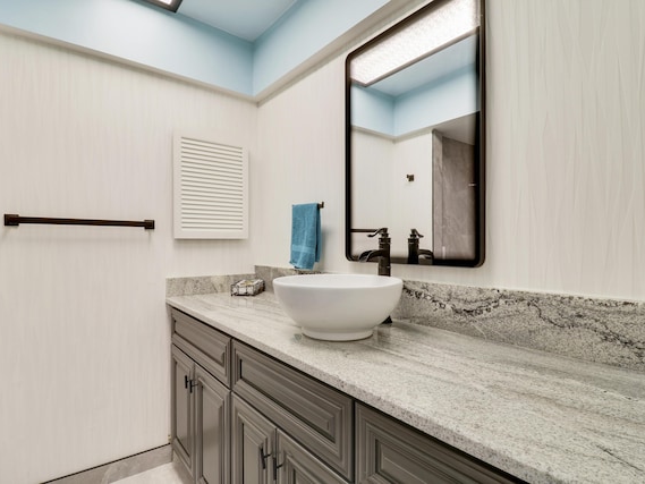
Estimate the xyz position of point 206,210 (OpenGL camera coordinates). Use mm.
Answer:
(-675, 185, -1935)

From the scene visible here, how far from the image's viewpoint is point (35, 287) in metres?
1.47

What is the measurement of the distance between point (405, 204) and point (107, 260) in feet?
4.79

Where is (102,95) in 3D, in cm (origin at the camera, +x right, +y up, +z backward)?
(-110, 73, -164)

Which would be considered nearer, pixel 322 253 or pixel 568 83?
pixel 568 83

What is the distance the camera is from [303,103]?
1820 millimetres

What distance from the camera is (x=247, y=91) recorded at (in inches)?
81.9

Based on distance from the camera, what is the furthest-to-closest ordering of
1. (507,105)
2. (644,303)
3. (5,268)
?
(5,268) > (507,105) > (644,303)

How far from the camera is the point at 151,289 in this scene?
1.78m

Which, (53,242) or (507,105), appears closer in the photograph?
(507,105)

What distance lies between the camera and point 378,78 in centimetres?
140

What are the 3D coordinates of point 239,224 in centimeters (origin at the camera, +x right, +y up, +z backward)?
(-52, 11, -207)

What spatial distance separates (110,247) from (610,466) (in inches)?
74.9

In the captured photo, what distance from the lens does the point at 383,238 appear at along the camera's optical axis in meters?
1.29

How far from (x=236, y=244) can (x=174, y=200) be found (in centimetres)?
45

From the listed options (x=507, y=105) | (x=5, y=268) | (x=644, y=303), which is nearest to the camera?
(x=644, y=303)

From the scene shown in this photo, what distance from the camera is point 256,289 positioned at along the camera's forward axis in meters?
1.89

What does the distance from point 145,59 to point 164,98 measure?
20 cm

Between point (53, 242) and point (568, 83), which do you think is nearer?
point (568, 83)

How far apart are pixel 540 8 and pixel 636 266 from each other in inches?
28.3

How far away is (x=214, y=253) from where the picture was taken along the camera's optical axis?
6.59ft

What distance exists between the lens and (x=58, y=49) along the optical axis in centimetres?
153

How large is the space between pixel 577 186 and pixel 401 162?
579 millimetres
